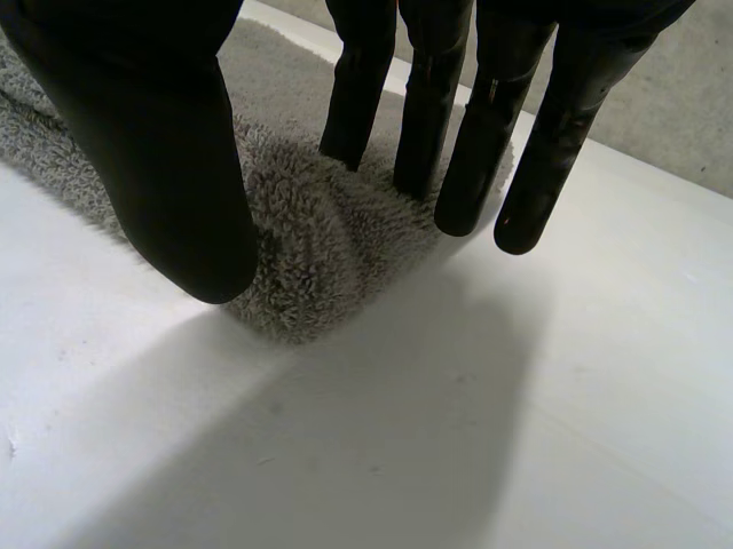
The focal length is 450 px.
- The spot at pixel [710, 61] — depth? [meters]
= 0.478
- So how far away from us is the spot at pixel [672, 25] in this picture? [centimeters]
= 48.6
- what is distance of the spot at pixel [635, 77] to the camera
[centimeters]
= 51.5
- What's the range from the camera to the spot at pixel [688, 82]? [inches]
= 19.4
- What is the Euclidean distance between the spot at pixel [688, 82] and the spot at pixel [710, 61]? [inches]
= 1.0
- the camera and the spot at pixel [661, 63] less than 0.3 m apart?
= No.
